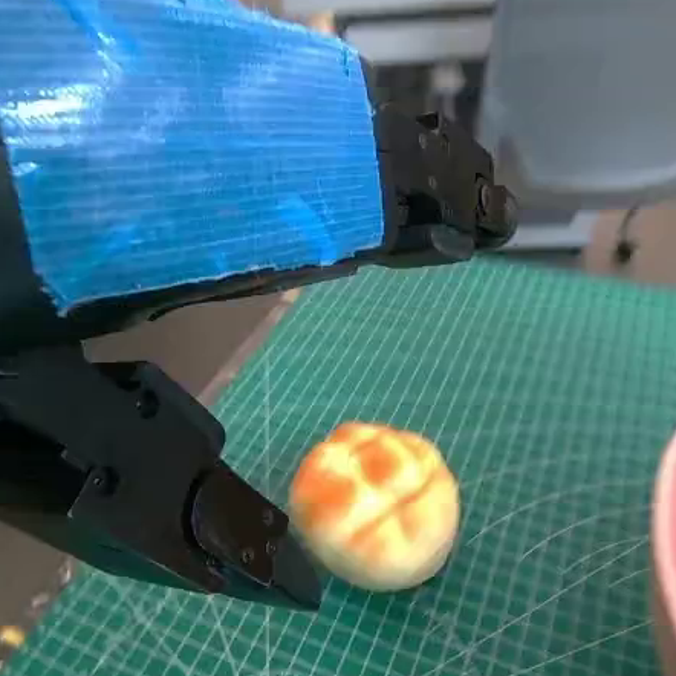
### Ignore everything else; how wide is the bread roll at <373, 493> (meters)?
0.07

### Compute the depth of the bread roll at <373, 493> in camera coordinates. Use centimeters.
25

